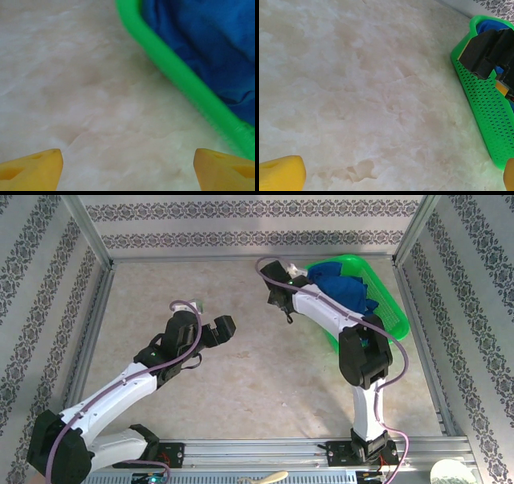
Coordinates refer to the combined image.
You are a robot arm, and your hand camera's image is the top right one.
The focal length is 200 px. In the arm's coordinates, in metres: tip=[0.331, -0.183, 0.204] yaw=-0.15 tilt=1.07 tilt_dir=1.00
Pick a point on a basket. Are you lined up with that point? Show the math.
Basket: pixel (490, 118)
Going straight down, the gripper lands at: (305, 183)
Offset right in the picture ~ 0.323 m
Offset up in the picture ~ 0.135 m
Picture right, in the arm's axes = (cos(yaw), sin(yaw)) = (cos(-0.15), sin(-0.15)) = (0.989, -0.149)
Picture up, in the arm's axes = (-sin(yaw), cos(yaw)) = (0.149, 0.989)
Move = offset right * picture right + offset up * picture up = 0.323 * (0.989, -0.149) + 0.135 * (0.149, 0.989) = (0.340, 0.085) m
New position = tip + move = (0.331, -0.183) + (0.340, 0.085) = (0.671, -0.098) m
Length of the move = sqrt(0.340**2 + 0.085**2) = 0.350 m
Lined up (within 0.02 m)? 0.350 >= 0.02, so no
